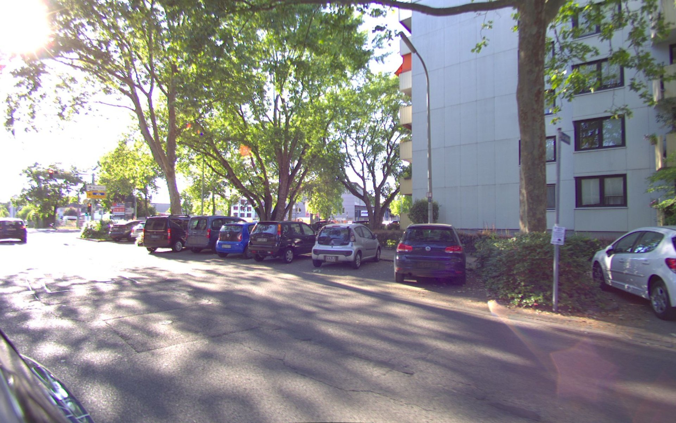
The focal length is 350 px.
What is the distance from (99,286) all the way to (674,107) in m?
20.9

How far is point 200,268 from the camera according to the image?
37.9 ft

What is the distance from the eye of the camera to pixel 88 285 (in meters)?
8.03

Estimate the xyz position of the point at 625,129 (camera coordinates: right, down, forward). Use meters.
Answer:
(13.58, -3.65, 16.33)

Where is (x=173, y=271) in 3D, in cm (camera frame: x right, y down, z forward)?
(-485, 182, 1072)

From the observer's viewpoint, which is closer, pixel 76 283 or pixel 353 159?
pixel 76 283

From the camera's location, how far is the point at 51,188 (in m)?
57.0

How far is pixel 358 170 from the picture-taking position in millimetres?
48775

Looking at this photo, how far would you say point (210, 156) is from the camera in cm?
3648

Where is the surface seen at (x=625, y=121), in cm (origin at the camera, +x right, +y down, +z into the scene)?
(1352, -401, 1625)

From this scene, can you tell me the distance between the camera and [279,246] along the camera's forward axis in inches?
490

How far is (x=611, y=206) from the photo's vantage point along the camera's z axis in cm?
1651

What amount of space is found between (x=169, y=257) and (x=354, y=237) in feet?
28.9

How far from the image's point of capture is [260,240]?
12.6 m

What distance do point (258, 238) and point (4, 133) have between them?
17.9 metres

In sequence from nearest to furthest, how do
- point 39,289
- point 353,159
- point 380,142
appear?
1. point 39,289
2. point 353,159
3. point 380,142

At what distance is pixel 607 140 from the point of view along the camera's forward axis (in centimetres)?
1680

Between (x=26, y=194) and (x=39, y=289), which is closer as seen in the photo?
(x=39, y=289)

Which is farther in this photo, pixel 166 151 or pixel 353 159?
pixel 353 159

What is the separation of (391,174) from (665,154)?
1397 inches

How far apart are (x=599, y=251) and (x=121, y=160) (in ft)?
98.9

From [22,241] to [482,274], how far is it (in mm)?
30039

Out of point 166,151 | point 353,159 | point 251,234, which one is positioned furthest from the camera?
point 353,159
